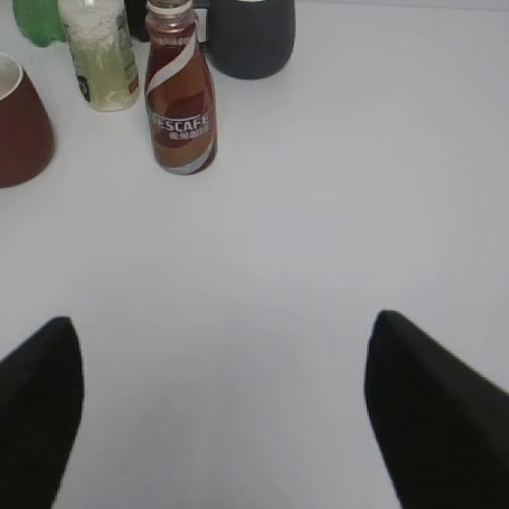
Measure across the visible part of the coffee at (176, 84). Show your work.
True size ≈ 5.3 cm
Edge pixels: (144, 88), (213, 80)
Size in the image = sqrt((213 - 144)^2 + (88 - 80)^2) = 69 px
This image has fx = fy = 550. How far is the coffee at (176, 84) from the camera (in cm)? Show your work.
Distance = focal length * true size / size in the image = 550 * 5.3 / 69 = 42.2 cm
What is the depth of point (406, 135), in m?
0.497
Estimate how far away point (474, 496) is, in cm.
7.4
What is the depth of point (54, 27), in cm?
57.2
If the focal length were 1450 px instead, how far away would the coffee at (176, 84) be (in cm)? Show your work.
Distance = focal length * true size / size in the image = 1450 * 5.3 / 69 = 111.4 cm
